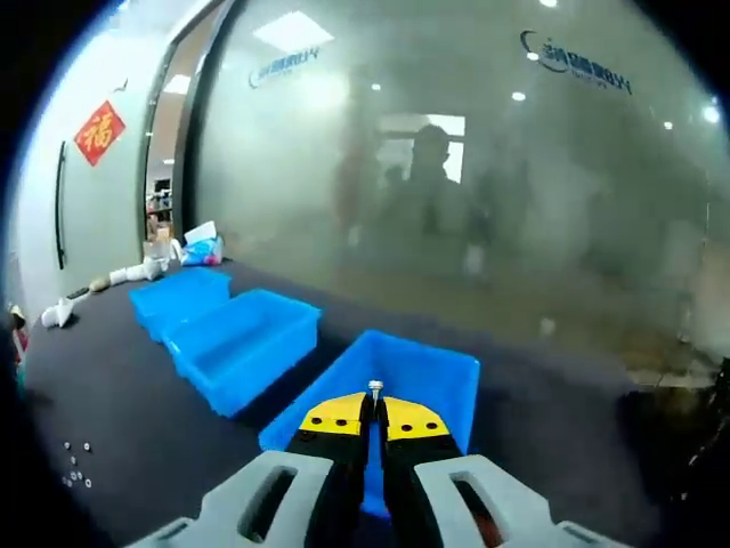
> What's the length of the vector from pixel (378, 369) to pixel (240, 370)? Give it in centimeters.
Around 13.5 cm, point to point.
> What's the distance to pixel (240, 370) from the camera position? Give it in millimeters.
Approximately 169 mm.
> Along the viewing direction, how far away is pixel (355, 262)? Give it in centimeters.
Close to 45.5 cm.
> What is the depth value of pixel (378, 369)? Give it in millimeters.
About 236 mm.
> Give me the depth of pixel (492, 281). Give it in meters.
Pixel (492, 281) sits about 0.365 m away.
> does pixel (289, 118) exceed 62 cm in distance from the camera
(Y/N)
N
